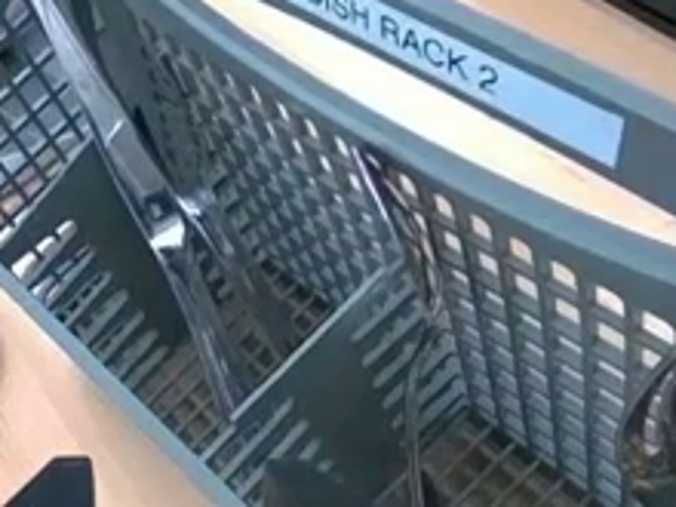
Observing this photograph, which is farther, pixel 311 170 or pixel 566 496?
pixel 566 496

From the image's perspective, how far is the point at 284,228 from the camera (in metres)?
0.345

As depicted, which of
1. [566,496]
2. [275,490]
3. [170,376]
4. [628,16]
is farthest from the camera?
[628,16]

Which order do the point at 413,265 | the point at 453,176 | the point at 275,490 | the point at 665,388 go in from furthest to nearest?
the point at 413,265
the point at 453,176
the point at 665,388
the point at 275,490

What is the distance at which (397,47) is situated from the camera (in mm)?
212

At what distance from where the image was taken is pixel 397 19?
209mm

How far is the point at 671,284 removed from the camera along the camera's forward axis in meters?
0.193

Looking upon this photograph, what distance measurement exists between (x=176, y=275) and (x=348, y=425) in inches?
2.86

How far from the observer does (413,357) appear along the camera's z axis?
0.308m

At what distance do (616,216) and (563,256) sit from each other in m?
0.193

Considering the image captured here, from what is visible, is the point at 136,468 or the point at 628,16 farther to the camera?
the point at 628,16

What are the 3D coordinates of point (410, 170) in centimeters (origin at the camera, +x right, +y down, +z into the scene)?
(1.5, -1.9, 25.0)

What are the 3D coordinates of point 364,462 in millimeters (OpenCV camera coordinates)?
(7, 67, 326)

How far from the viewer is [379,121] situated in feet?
0.850

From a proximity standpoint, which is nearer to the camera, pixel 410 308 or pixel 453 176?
pixel 453 176

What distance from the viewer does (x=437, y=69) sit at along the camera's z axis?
0.206 meters

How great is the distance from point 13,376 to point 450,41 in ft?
0.967

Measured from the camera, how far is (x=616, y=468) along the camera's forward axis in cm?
30.4

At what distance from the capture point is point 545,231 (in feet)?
0.721

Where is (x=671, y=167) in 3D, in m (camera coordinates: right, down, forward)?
(0.051, -0.013, 0.179)

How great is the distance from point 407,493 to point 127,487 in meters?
0.110

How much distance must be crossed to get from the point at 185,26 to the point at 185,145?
0.211 feet

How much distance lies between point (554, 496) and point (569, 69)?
194 millimetres
